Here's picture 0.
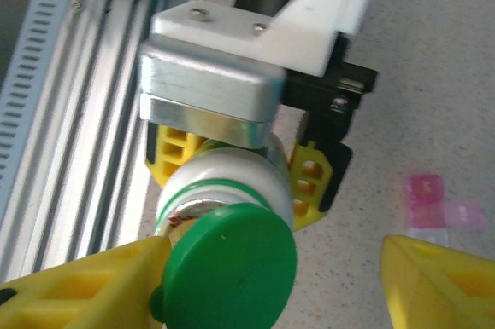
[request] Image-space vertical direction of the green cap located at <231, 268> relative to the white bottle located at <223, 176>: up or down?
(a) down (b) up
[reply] a
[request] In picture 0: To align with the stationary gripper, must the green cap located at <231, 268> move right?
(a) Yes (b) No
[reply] a
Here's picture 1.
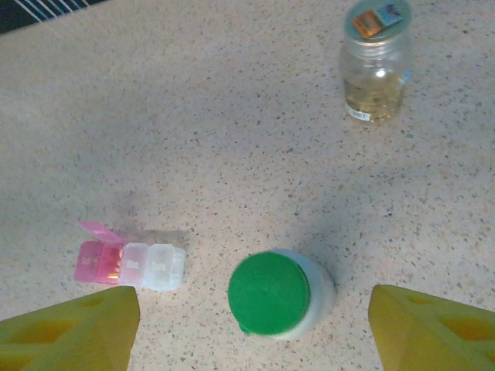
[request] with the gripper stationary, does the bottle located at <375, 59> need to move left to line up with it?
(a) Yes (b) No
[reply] a
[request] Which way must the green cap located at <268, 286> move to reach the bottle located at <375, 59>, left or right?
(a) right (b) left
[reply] a
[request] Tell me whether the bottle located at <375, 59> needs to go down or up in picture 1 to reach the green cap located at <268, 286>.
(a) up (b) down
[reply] b
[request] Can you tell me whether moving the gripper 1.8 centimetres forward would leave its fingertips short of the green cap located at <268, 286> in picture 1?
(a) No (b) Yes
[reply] b
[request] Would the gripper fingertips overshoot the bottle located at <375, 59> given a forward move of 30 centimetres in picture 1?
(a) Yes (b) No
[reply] a
